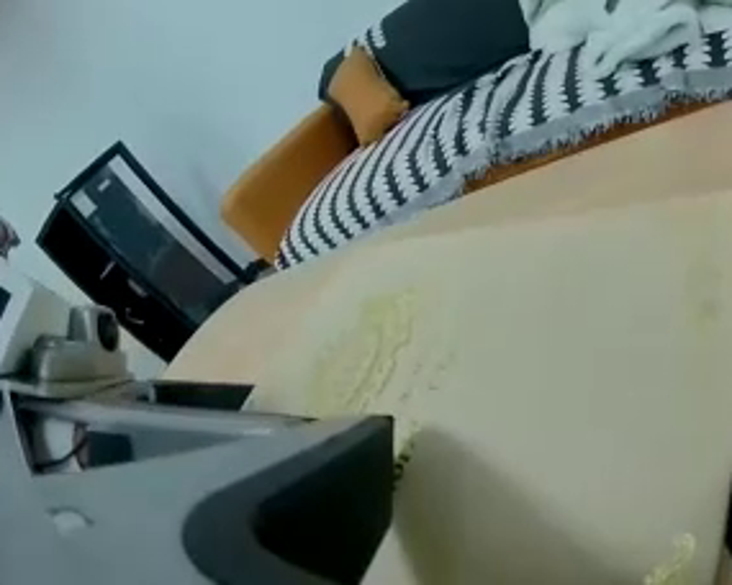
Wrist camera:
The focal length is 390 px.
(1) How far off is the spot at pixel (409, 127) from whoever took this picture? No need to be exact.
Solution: about 90cm
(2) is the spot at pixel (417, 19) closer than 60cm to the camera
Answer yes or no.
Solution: no
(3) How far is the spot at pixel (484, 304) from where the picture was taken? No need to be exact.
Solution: about 11cm
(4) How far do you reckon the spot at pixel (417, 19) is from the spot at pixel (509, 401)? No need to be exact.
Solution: about 122cm
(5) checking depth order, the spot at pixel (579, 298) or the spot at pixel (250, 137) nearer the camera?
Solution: the spot at pixel (579, 298)
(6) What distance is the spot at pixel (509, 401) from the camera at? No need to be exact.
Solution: about 10cm
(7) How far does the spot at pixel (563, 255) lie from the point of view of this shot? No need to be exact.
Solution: about 10cm
